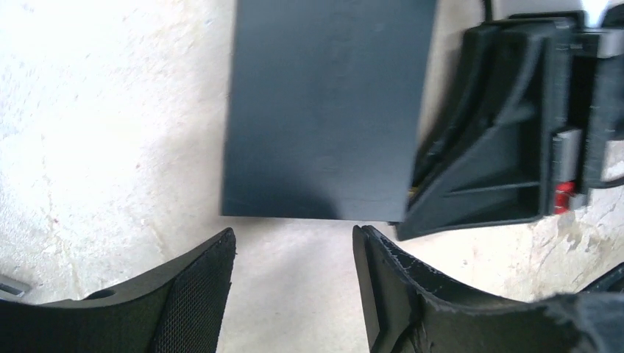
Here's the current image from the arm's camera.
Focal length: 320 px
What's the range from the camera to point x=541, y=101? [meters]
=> Roughly 0.143 m.
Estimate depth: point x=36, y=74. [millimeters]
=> About 132 mm.
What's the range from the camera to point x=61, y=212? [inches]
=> 5.7 in from the camera.
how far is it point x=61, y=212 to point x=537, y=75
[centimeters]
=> The distance is about 22.6 cm.
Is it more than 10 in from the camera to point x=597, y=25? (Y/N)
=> N
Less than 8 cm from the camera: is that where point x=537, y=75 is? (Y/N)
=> N
